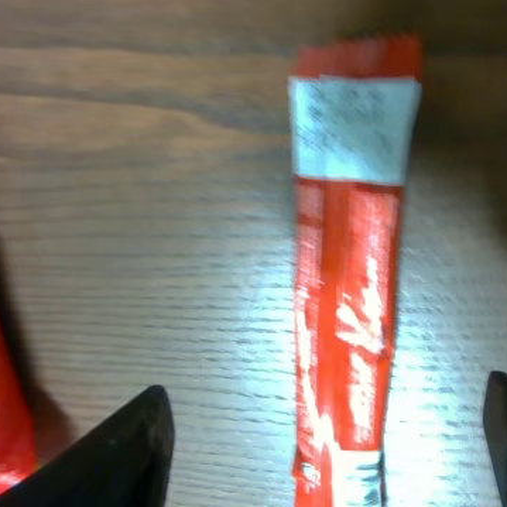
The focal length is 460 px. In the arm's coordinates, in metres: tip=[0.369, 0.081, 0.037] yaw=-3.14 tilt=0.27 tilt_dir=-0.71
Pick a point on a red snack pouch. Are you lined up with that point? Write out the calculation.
Red snack pouch: at (353, 84)
Going straight down, the gripper lands at: (343, 343)
Error right in the image ~ 0.002 m
Error up in the image ~ 0.069 m
Image right, in the arm's axes = (cos(yaw), sin(yaw)) = (cos(-3.14), sin(-3.14)) = (-1.000, -0.002)
Image up, in the arm's axes = (-sin(yaw), cos(yaw)) = (0.002, -1.000)
Move = error right * image right + error up * image up = 0.002 * (-1.000, -0.002) + 0.069 * (0.002, -1.000) = (-0.002, -0.069) m
Goal = tip + move = (0.369, 0.081) + (-0.002, -0.069) = (0.367, 0.012) m
Length of the move = sqrt((-0.002)**2 + (-0.069)**2) = 0.069 m
Lined up (within 0.02 m)? 0.069 >= 0.02, so no
